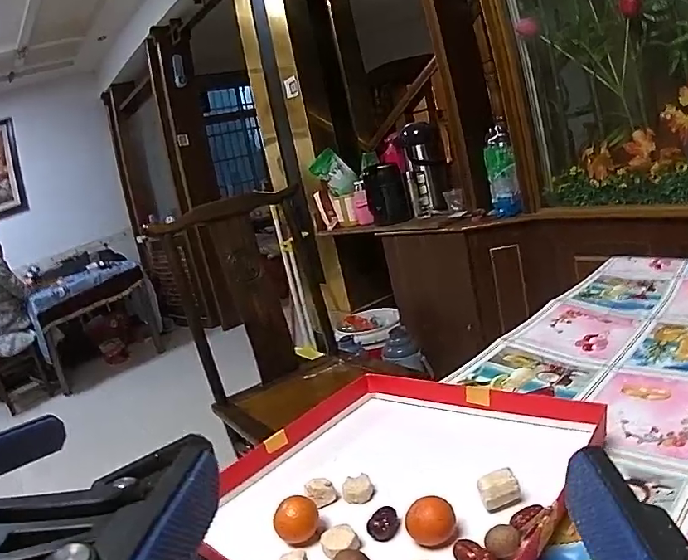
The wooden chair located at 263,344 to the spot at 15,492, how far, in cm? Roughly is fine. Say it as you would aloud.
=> One hundred seventy-eight centimetres.
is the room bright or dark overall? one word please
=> bright
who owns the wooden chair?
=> can't tell from the photo
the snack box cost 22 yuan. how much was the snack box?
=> it cost 22 yuan.
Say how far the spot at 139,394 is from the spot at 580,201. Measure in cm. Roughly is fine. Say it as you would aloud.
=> Two hundred sixty-seven centimetres.
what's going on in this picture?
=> a gripper is over a shallow red-edged box holding small orange fruits, dark red dried fruits and pale chunks, with a wooden chair and a room behind it.
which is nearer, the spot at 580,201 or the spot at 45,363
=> The spot at 580,201.
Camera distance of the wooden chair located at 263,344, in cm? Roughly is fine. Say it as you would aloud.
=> One hundred thirty-five centimetres.
